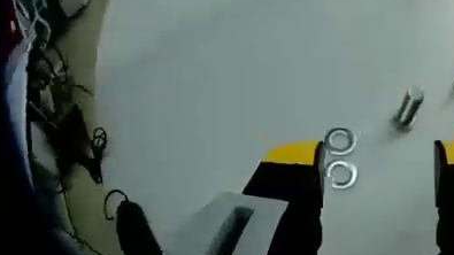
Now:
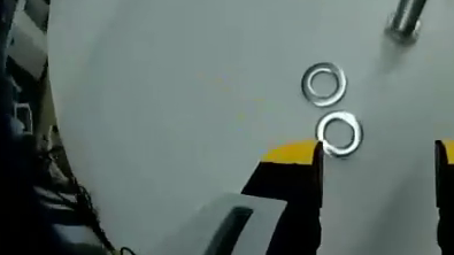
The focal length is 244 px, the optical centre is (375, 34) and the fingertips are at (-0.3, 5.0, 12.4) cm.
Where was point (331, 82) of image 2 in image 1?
[345, 141]
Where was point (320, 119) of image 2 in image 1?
[330, 162]
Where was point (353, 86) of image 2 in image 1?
[359, 148]
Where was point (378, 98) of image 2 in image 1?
[376, 159]
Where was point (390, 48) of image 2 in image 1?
[391, 131]
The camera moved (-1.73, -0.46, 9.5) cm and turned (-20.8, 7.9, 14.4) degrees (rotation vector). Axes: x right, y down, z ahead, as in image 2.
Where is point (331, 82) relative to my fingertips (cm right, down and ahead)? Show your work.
Match in image 1: (345, 141)
Lens distortion: too large to triangulate
Estimated depth ≈ 19.4 cm
Right of the camera = (x − centre x) × depth / focal length = (331 − 375) × 19.4 / 244 = -3.5 cm
Down from the camera = (y − centre y) × depth / focal length = (82 − 34) × 19.4 / 244 = 3.8 cm
Offset = (right, down, depth) − fingertips = (-3.5, 3.8, 19.4) − (-0.3, 5.0, 12.4) = (-3.2, -1.2, 7.0) cm
Would closing now pinch that exact spot? no
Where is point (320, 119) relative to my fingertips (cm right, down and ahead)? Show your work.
Match in image 1: (330, 162)
Lens distortion: too large to triangulate
Estimated depth ≈ 17.7 cm
Right of the camera ≈ -4.3 cm
Down from the camera ≈ 6.6 cm
Offset = (right, down, depth) − fingertips = (-4.3, 6.6, 17.7) − (-0.3, 5.0, 12.4) = (-4.0, 1.6, 5.3) cm
Would closing now pinch that exact spot? no
